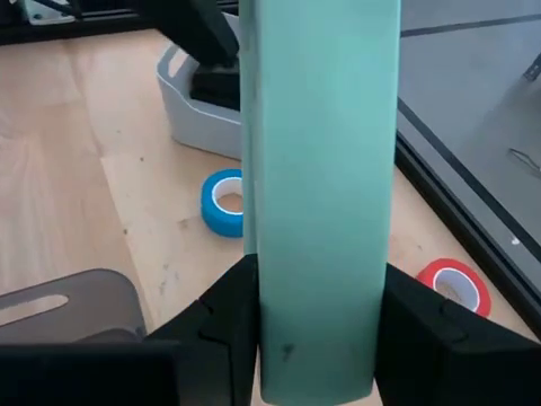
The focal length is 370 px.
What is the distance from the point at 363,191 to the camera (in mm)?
75

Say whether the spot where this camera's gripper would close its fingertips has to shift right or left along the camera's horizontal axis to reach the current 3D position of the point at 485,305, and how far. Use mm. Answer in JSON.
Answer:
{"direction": "right", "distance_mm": 172}

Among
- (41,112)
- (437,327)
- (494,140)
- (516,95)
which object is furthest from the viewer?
(516,95)

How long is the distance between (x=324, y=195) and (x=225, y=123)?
288mm

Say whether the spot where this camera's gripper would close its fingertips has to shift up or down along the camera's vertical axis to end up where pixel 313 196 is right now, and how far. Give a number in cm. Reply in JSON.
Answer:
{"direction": "up", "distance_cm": 2.1}

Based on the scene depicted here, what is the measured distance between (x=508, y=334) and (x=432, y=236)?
33.6 cm

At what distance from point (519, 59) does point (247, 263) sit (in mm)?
3107

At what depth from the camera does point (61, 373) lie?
0.116 ft

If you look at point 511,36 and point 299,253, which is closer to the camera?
point 299,253

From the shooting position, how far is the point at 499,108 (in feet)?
6.864

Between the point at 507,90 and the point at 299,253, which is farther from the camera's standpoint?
the point at 507,90

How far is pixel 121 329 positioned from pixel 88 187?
0.471 feet

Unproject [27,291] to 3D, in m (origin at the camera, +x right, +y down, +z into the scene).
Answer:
(-0.138, 0.050, 0.204)

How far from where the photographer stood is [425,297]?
7.4 cm

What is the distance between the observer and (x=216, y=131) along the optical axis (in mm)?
360

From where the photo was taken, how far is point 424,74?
2172 millimetres

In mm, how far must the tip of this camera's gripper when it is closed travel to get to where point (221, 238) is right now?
232

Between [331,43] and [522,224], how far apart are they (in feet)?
6.120

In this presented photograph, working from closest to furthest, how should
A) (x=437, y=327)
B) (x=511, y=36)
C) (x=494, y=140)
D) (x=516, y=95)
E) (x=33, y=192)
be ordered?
(x=437, y=327) → (x=33, y=192) → (x=494, y=140) → (x=516, y=95) → (x=511, y=36)

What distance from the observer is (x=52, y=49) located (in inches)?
17.67

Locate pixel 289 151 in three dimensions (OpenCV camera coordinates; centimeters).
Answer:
(0.4, -1.0, 7.3)

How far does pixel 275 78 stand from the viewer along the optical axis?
0.070 meters

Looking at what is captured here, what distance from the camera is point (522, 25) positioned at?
2802 millimetres

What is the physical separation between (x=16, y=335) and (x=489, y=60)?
2.912 m

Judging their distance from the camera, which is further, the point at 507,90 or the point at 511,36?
the point at 511,36

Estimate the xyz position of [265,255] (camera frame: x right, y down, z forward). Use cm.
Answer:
(-0.1, 1.1, 7.8)

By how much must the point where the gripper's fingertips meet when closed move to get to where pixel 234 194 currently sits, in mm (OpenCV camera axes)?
(-46, -28, 255)
